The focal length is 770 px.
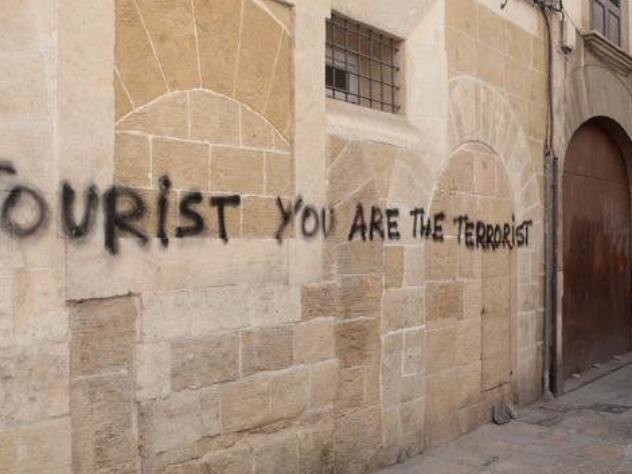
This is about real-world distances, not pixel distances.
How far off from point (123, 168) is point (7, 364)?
96cm

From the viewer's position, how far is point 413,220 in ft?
17.6

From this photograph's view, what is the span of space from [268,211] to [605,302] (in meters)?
6.58

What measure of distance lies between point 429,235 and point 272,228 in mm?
1774

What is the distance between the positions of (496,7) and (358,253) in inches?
115

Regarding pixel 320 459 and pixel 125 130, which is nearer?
pixel 125 130

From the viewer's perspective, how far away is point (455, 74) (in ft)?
19.3

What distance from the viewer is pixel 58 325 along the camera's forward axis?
121 inches

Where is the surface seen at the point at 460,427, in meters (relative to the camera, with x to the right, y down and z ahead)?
(1.11, 1.47, 5.84)

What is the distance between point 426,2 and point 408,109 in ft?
2.67

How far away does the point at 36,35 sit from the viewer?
119 inches

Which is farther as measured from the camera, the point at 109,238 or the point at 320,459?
the point at 320,459

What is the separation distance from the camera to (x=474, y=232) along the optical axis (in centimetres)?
612

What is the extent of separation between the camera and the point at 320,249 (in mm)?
4459

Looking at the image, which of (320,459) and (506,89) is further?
(506,89)

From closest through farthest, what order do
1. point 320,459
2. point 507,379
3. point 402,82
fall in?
1. point 320,459
2. point 402,82
3. point 507,379

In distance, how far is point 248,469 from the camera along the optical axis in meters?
3.91

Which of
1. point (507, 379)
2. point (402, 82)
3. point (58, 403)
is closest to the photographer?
point (58, 403)

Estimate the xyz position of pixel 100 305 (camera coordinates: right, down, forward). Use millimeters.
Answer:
(-908, 289, 3256)

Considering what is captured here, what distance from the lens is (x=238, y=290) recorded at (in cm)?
391

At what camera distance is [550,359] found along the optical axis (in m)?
7.31

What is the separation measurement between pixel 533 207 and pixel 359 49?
2.68 meters

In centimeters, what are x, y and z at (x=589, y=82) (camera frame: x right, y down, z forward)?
(301, -170, 847)
